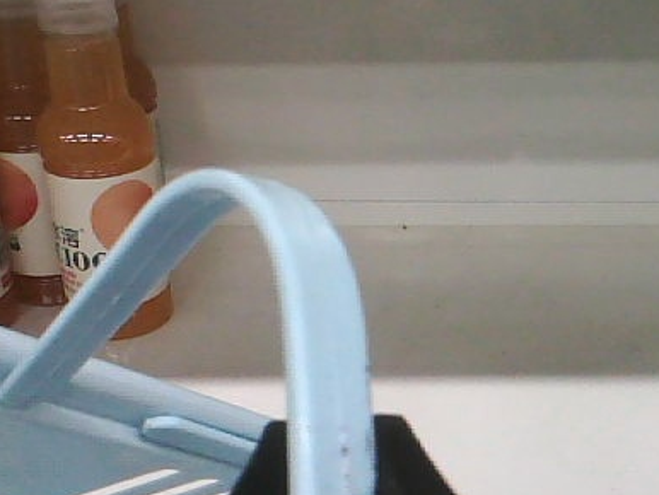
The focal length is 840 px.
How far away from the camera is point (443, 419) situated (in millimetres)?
421

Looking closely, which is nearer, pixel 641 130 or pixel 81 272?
pixel 81 272

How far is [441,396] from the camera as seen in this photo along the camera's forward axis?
1.436ft

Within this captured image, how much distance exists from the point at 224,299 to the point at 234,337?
0.126 feet

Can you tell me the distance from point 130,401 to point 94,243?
31.3 centimetres

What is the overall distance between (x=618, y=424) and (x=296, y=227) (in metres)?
0.364

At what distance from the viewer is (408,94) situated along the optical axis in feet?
2.000

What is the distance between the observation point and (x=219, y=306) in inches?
19.55

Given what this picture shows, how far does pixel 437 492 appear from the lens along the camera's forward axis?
8.6cm

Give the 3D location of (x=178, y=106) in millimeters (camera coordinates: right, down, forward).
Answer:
(-110, -102, 615)

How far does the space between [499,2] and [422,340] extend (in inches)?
9.74

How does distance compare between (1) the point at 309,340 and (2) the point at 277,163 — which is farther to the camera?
(2) the point at 277,163

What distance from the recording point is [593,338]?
0.498 m

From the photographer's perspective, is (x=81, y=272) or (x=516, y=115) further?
(x=516, y=115)

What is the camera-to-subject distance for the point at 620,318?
1.706 ft

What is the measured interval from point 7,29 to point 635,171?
44.5 cm

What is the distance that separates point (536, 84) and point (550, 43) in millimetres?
30

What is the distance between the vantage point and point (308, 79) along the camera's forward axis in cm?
60.5

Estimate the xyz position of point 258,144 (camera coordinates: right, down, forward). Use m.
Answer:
(-0.053, -0.077, 0.627)

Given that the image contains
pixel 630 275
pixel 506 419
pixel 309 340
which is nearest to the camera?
pixel 309 340

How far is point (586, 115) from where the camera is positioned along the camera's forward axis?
2.022 feet

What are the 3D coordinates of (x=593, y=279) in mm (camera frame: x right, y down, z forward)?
(175, 21, 560)

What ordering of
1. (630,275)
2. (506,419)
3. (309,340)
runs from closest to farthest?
(309,340)
(506,419)
(630,275)
